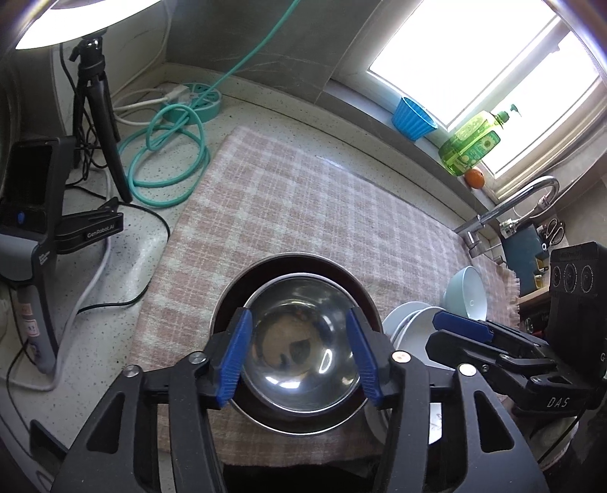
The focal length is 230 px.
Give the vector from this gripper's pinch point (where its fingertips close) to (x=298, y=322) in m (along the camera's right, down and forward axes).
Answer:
(0.000, 0.023, 0.055)

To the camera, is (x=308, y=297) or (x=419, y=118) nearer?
(x=308, y=297)

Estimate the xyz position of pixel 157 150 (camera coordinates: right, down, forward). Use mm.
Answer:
(-215, -154, 282)

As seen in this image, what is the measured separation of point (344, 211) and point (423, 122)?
0.316 metres

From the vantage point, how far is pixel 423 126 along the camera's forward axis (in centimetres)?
41.1

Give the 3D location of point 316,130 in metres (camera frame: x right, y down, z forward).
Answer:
(0.038, -0.262, 0.455)

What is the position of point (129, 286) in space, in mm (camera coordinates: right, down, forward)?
(-184, 37, 203)

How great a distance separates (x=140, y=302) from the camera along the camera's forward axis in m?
0.202

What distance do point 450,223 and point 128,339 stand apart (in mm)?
726

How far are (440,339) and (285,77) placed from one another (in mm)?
487

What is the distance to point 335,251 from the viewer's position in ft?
0.961

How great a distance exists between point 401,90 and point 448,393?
0.660 m

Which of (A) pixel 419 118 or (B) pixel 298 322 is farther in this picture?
(A) pixel 419 118

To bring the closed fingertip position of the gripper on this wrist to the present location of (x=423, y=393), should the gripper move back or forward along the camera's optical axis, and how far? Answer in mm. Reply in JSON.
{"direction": "back", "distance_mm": 76}

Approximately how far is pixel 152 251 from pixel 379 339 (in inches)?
9.75

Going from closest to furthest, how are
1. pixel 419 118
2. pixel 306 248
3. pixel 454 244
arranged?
pixel 306 248 < pixel 419 118 < pixel 454 244

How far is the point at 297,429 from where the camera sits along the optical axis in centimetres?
13.1

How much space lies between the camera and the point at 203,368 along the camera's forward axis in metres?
0.071

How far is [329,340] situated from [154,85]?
1.814ft

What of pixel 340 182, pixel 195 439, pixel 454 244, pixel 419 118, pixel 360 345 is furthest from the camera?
pixel 454 244

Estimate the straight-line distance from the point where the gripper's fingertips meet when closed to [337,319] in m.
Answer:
0.070

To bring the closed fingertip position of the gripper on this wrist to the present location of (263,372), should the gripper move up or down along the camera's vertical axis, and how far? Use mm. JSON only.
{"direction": "down", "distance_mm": 54}

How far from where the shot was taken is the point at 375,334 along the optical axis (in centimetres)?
9.3

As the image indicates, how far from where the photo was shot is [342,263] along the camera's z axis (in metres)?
0.289

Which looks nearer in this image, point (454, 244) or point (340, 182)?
point (340, 182)

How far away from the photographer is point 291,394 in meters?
0.152

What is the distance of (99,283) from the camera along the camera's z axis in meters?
0.186
